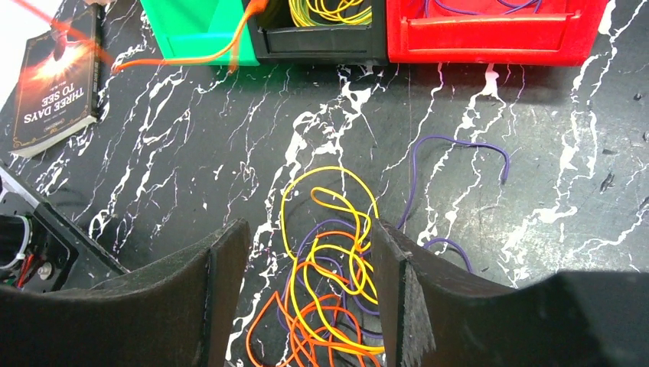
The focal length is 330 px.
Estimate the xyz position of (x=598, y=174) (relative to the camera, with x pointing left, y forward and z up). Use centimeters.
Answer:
(-16.6, 19.9, 0.7)

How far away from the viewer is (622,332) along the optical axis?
0.100ft

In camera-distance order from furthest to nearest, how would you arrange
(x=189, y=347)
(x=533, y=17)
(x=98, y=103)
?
(x=98, y=103), (x=533, y=17), (x=189, y=347)

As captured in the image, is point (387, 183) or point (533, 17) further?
point (387, 183)

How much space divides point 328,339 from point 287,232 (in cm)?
8.8

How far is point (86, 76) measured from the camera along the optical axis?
0.45m

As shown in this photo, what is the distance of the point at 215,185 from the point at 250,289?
4.19 inches

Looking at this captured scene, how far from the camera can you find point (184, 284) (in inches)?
3.18

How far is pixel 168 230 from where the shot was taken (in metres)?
0.33

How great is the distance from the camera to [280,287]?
26.3 centimetres

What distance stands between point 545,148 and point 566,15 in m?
0.08

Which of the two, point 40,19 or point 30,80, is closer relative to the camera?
point 30,80

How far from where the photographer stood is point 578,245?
0.635 feet

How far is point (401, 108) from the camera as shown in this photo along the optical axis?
0.26 metres

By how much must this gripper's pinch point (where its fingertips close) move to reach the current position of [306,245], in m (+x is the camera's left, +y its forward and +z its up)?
(0.007, 0.114, -0.029)

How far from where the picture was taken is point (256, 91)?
330 millimetres

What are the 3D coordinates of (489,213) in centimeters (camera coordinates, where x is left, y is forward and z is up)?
(-10.8, 21.7, -1.8)

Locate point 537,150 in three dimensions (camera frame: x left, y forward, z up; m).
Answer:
(-0.139, 0.216, 0.024)

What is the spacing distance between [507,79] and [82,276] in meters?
0.46

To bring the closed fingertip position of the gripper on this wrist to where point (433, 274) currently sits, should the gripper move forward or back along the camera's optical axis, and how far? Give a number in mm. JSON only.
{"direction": "back", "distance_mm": 68}

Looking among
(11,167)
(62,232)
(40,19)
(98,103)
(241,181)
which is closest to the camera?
(241,181)

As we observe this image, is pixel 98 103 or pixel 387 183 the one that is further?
pixel 98 103

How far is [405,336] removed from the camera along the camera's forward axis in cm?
9.0

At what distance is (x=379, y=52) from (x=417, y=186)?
101mm

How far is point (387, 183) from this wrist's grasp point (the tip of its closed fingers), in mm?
117

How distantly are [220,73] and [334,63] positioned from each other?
0.15 m

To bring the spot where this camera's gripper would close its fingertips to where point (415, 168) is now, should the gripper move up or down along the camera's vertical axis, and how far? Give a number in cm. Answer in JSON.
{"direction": "up", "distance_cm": 3.1}
